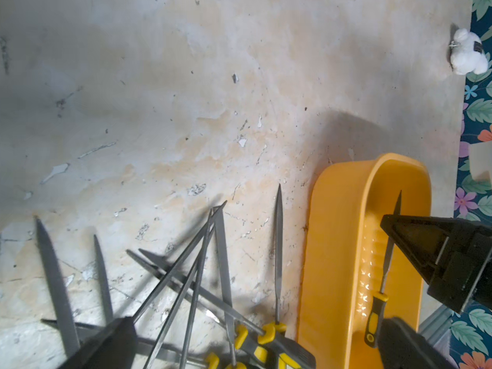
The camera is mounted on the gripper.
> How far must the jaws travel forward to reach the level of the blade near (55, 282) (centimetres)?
4.2 centimetres
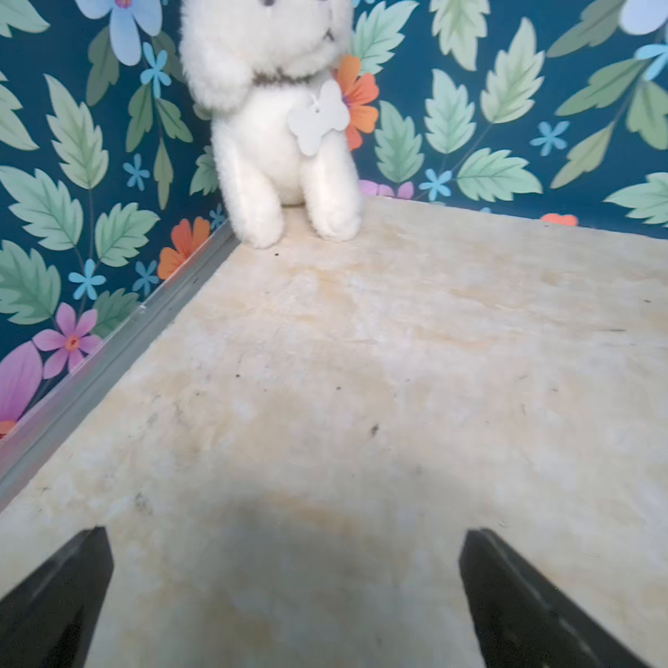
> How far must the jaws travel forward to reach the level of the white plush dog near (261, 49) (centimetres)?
26.4 centimetres
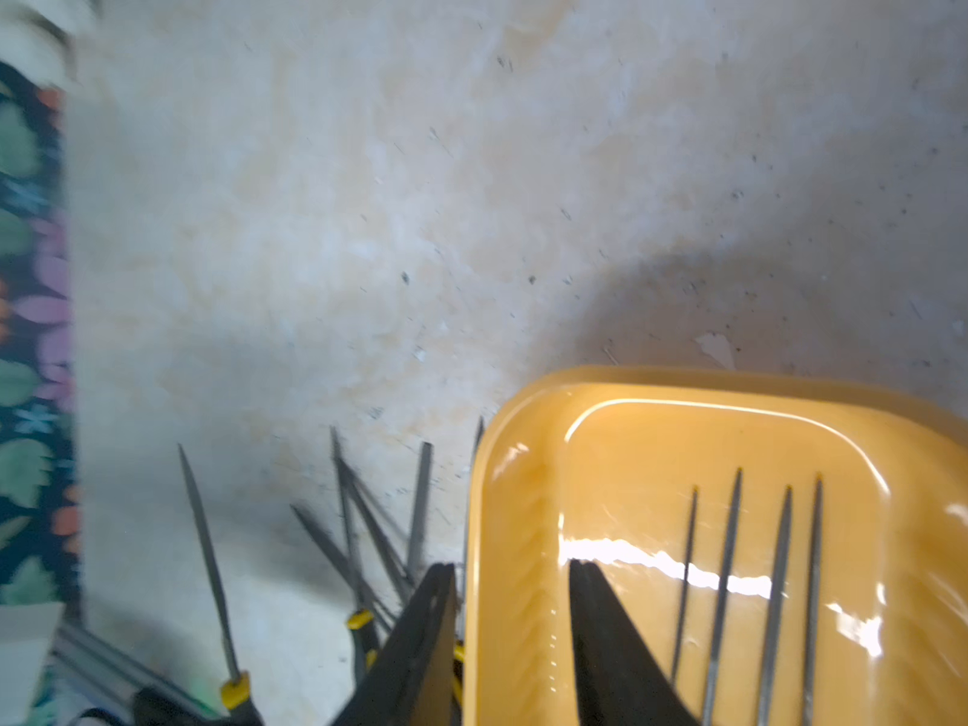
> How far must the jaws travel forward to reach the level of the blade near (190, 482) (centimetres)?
21.1 centimetres
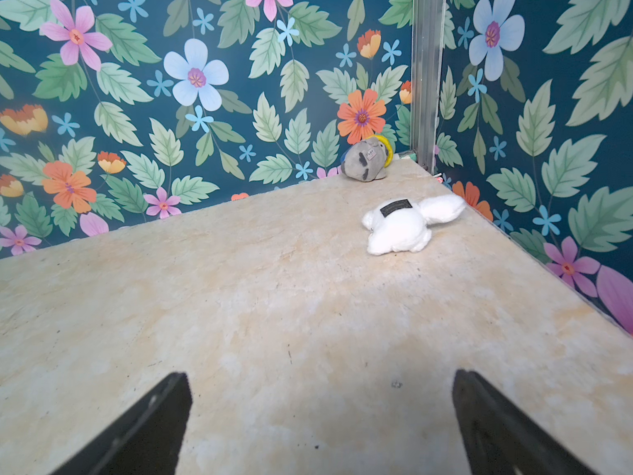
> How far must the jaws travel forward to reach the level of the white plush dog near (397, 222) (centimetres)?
20.7 centimetres
